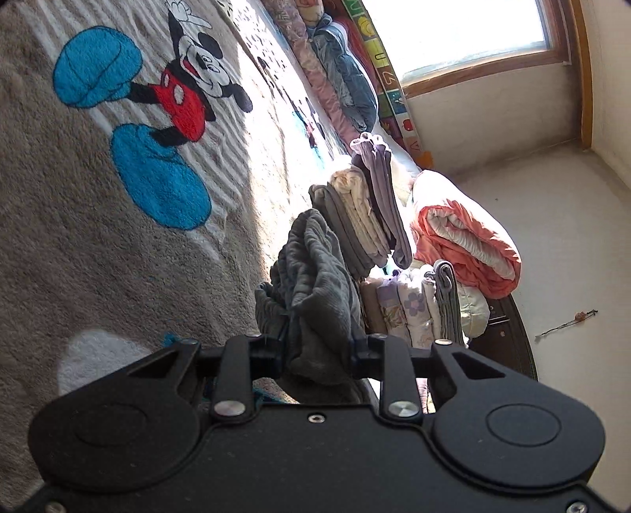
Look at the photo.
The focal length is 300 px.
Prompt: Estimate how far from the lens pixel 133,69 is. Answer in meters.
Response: Roughly 0.188 meters from the viewpoint.

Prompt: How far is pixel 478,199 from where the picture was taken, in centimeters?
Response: Roughly 176.1 centimeters.

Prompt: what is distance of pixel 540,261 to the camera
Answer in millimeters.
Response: It's about 1299 millimeters away.

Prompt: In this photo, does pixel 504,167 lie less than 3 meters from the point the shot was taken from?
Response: Yes

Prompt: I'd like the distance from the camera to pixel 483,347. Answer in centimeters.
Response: It's 114.7 centimeters away.

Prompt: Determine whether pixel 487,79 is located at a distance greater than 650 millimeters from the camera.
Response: Yes

